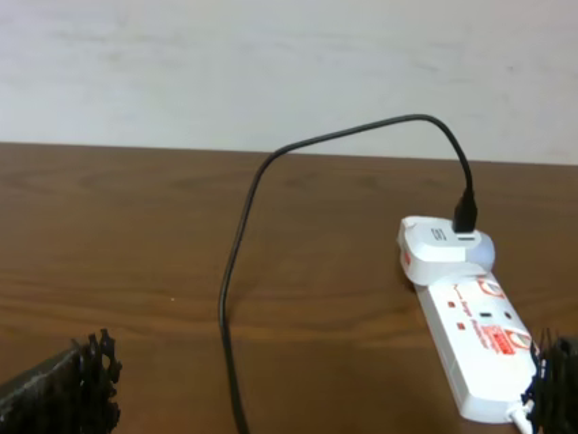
From the camera's point of view, is the spot at x=291, y=131 or the spot at x=136, y=263 farther away? The spot at x=291, y=131.
depth of the spot at x=320, y=143 61.1 cm.
camera distance: the spot at x=147, y=120 less than the spot at x=188, y=334? No.
Order the spot at x=249, y=140 and the spot at x=286, y=334 by distance to the camera: which is closest? The spot at x=286, y=334.
Could you tell me how far apart the spot at x=320, y=143 and the spot at x=249, y=140 really are? 9.7 cm.
